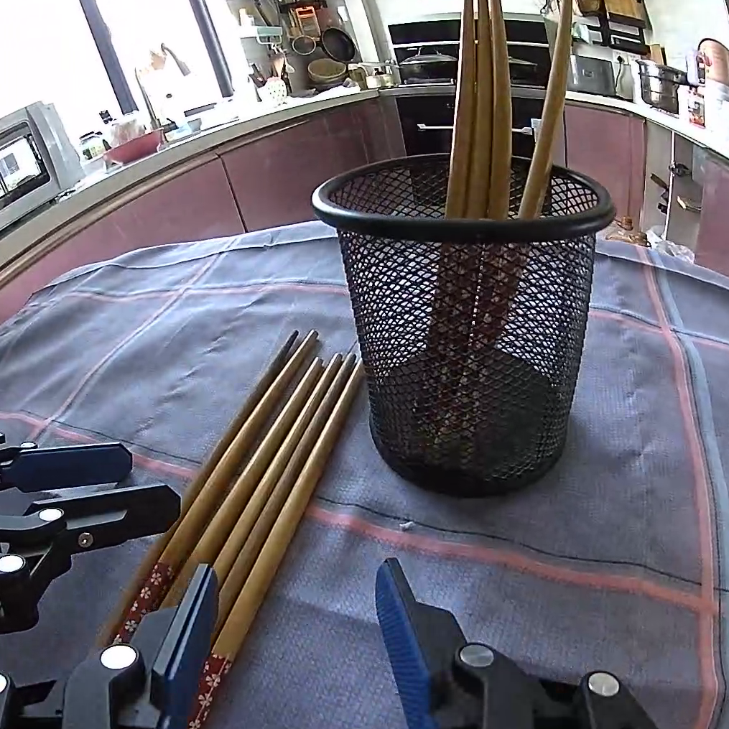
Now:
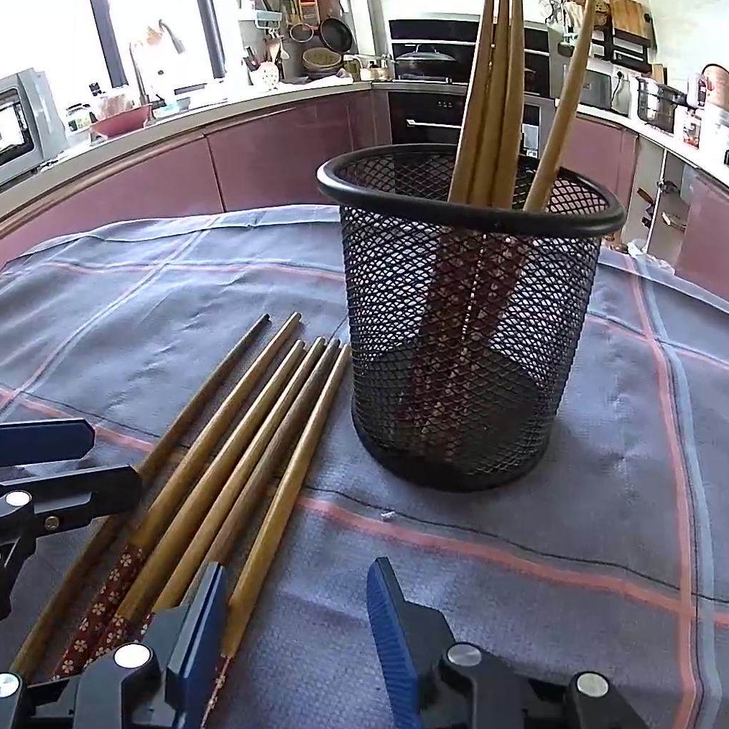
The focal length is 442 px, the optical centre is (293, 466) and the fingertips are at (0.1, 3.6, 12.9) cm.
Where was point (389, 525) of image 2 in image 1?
[408, 534]
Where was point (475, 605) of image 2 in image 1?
[493, 609]
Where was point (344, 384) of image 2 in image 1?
[359, 399]
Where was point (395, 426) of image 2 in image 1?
[409, 438]
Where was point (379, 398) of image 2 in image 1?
[392, 411]
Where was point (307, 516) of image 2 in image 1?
[329, 529]
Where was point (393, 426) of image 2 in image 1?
[407, 437]
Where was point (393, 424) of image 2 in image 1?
[408, 435]
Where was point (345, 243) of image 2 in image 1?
[346, 263]
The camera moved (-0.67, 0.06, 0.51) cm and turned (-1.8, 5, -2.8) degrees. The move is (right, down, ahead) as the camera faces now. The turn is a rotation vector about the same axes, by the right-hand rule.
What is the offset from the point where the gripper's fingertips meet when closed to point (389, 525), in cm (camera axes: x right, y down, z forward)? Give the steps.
Match in image 1: (408, 534)
Lens distortion: small
With the camera's turn undone = (408, 534) rotated by (1.8, -5, 2.8) degrees = (364, 523)
Disparity in x = 364 - 389 = -25 px
Pixels from centre = 364 - 293 = 71 px
Depth = (focal length · move right - pixels from centre · move ahead) / disparity = (442 · (-0.67) - 71 · 0.51) / (-25) = (-296.14 - 36.21) / (-25) = -332.35 / (-25) = 13.3 cm
Right of the camera = (x - centre x) · depth / focal length = (389 - 293) · 13.3 / 442 = 2.9 cm
Down from the camera = (y - centre y) · depth / focal length = (525 - 466) · 13.3 / 442 = 1.8 cm
From the fingertips = (right, down, depth) - fingertips = (2.9, 1.8, 13.3) - (0.1, 3.6, 12.9) = (2.8, -1.8, 0.4) cm
Is that point where the fingertips would close? maybe
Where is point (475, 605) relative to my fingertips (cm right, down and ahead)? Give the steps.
Match in image 1: (493, 609)
Lens distortion: too large to triangulate
Depth by eye ≈ 11.6 cm
Right of the camera ≈ 5.3 cm
Down from the camera ≈ 4.0 cm
From the fingertips = (right, down, depth) - fingertips = (5.3, 4.0, 11.6) - (0.1, 3.6, 12.9) = (5.2, 0.4, -1.3) cm
Is that point where the fingertips would close? no
